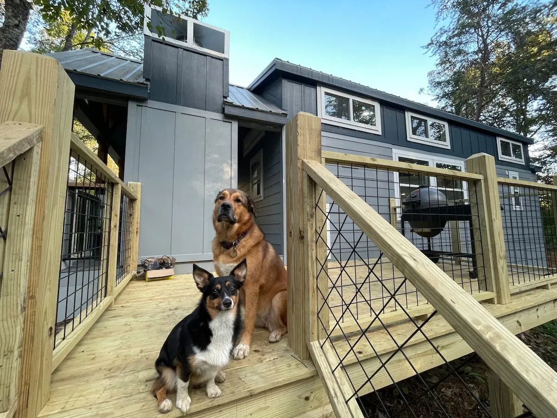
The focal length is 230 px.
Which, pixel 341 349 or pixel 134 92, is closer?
pixel 341 349

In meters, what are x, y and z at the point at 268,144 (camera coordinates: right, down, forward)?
(-0.27, -1.69, 6.10)

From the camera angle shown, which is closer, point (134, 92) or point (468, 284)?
point (468, 284)

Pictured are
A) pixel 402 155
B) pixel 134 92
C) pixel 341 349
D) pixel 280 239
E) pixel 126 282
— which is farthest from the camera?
pixel 402 155

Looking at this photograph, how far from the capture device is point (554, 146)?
1283 centimetres

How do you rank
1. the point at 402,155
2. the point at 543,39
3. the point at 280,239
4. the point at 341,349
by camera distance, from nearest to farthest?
the point at 341,349, the point at 280,239, the point at 402,155, the point at 543,39

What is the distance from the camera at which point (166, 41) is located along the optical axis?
4301 mm

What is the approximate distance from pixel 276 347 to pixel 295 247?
651mm

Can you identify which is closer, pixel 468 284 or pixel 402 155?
pixel 468 284

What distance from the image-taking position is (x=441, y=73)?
1295 cm

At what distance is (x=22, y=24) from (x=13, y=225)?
17.8ft

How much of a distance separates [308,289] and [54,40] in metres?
17.3

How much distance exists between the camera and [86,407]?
0.95 metres

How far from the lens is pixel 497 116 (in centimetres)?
1266

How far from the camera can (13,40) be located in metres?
3.78

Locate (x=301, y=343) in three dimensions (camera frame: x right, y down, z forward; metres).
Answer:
(0.13, 0.76, 1.32)

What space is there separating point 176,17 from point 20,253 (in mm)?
5237

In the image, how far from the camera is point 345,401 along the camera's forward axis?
102cm

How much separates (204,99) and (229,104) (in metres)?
0.48

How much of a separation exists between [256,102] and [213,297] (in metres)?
4.99

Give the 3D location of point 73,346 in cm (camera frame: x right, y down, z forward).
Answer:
(-117, 78, 132)

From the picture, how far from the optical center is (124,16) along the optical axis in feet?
15.0

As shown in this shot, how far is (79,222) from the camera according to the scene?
3695mm
